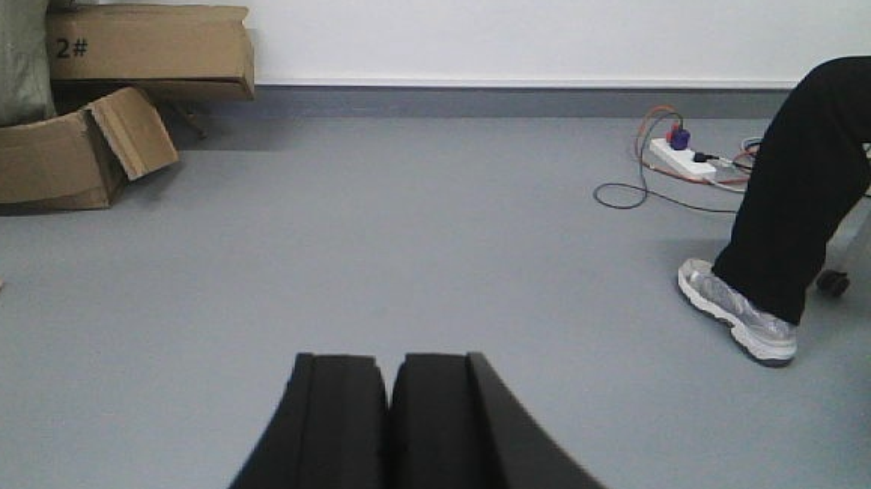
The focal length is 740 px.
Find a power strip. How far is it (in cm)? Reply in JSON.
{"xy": [682, 163], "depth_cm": 212.5}
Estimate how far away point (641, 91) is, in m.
2.38
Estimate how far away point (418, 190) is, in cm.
202.1
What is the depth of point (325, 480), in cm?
9.4
